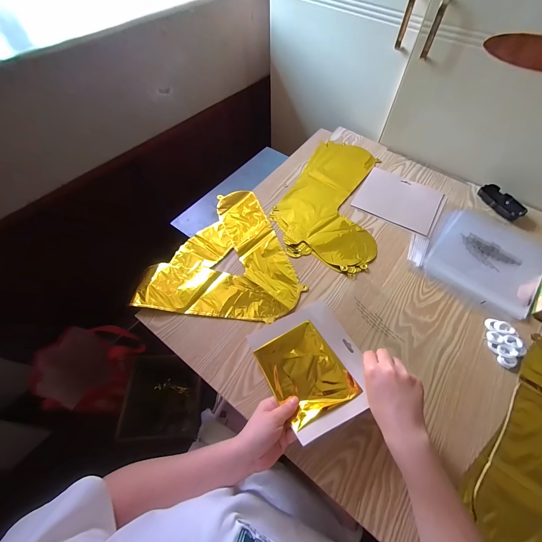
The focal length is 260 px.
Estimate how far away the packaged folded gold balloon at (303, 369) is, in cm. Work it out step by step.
Edge pixels: (286, 316), (345, 422)
True span ≈ 20.2 cm
Span in pixels = √((345 − 286)² + (422 − 316)²) = 121 px
Depth = focal length × true span ÷ span in pixels = 260 × 20.2 ÷ 121 = 43.4 cm
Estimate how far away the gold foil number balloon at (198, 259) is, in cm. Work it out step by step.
Edge pixels: (136, 289), (307, 289)
True span ≈ 38.5 cm
Span in pixels = 307 − 136 = 171 px
Depth = focal length × true span ÷ span in pixels = 260 × 38.5 ÷ 171 = 58.5 cm
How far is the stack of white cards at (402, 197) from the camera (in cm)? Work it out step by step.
Edge pixels: (360, 186), (435, 217)
True span ≈ 20.6 cm
Span in pixels = √((435 − 360)² + (217 − 186)²) = 81 px
Depth = focal length × true span ÷ span in pixels = 260 × 20.6 ÷ 81 = 66.1 cm
